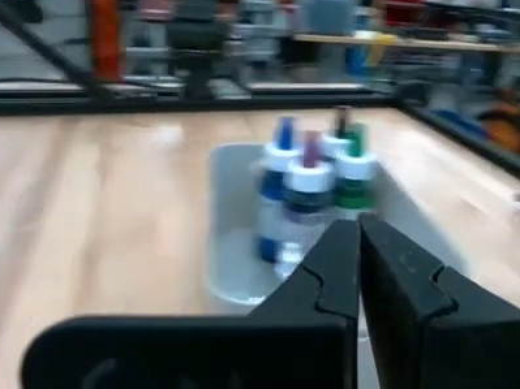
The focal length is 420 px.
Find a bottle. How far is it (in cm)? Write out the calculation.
Pixel: (356, 160)
Edges: (337, 170), (374, 173)
Size in the image = √((374 - 337)² + (173 - 170)²) = 37 px
True size ≈ 2.7 cm
Distance from the camera = focal length · true size / size in the image = 420 · 2.7 / 37 = 30.6 cm
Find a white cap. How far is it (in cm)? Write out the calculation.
Pixel: (306, 180)
Edges: (288, 174), (333, 180)
Size in the image = √((333 - 288)² + (180 - 174)²) = 45 px
True size ≈ 3.1 cm
Distance from the camera = focal length · true size / size in the image = 420 · 3.1 / 45 = 28.9 cm
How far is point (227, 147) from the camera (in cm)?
34.8
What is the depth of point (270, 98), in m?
0.727
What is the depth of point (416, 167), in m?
0.559
